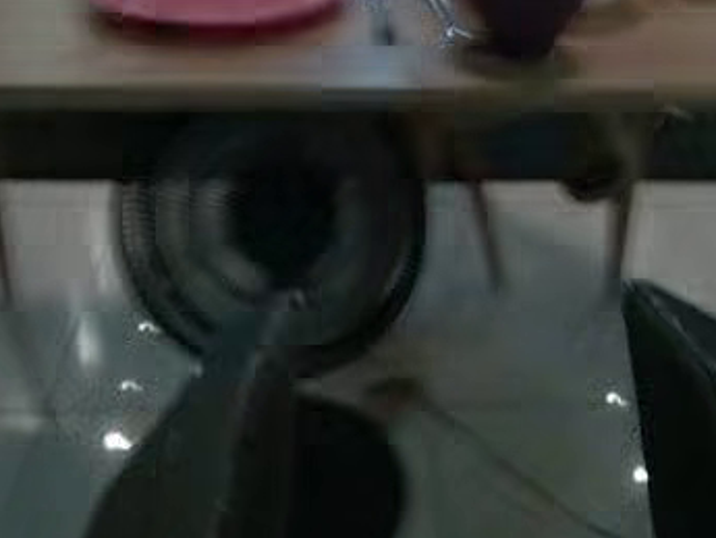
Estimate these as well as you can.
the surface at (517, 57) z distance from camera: 566 millimeters
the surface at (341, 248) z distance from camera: 869 millimeters
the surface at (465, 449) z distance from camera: 1158 millimeters
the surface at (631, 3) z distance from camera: 659 millimeters
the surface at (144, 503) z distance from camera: 75 millimeters
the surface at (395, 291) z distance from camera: 865 millimeters
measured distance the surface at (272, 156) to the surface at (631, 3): 359 millimeters
